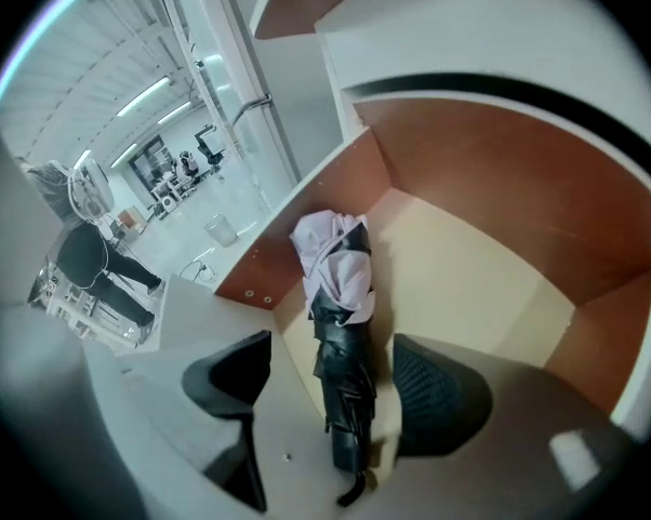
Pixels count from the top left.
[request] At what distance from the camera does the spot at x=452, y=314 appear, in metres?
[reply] 0.124 metres or so.
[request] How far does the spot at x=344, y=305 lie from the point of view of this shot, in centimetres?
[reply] Estimated at 12.1 centimetres.
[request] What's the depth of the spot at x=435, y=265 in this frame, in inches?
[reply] 5.9 inches or so.
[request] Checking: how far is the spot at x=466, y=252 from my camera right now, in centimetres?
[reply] About 13.9 centimetres from the camera.
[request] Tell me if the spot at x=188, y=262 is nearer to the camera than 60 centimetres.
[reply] nope
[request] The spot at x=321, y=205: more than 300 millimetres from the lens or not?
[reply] nope
